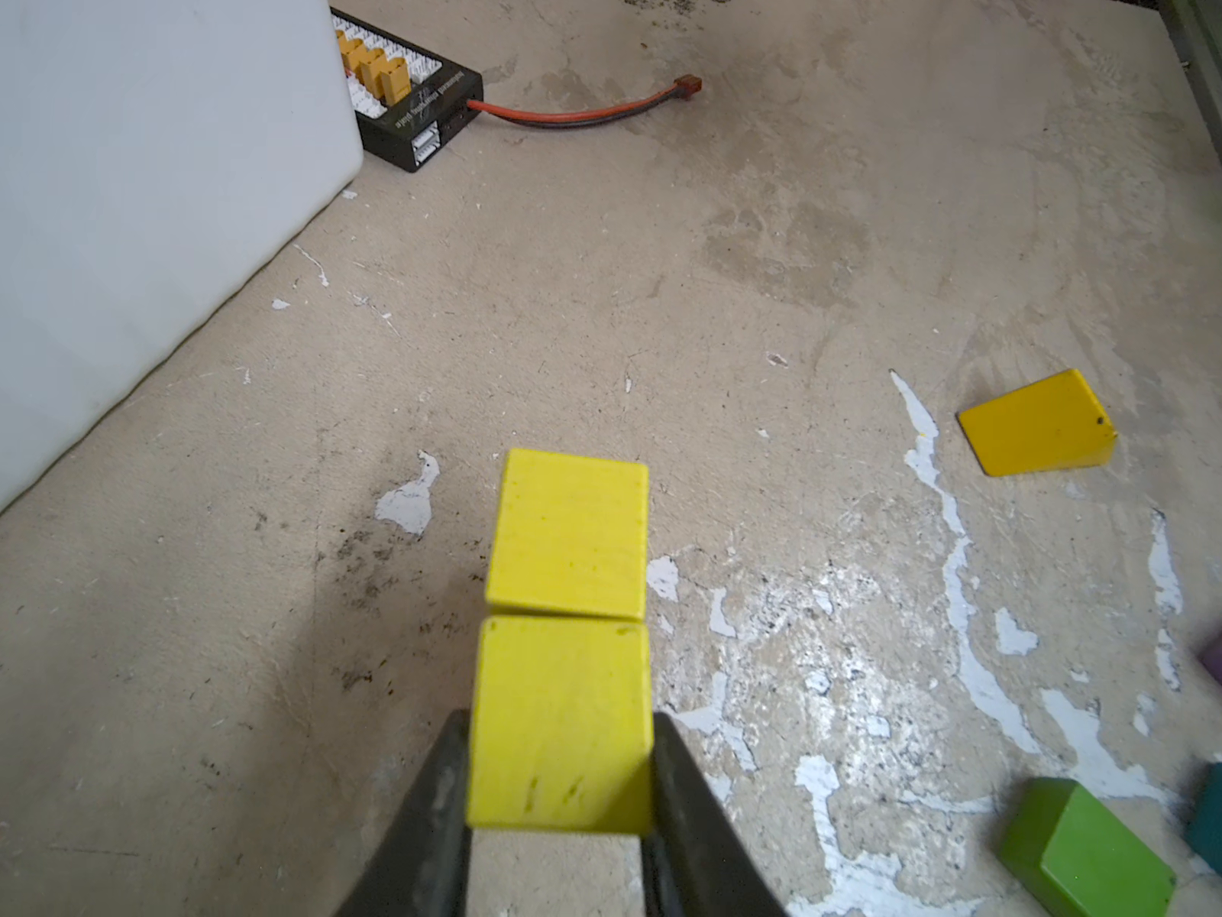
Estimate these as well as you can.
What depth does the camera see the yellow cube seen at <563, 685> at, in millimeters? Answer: 86
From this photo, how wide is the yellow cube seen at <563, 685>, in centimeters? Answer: 2.9
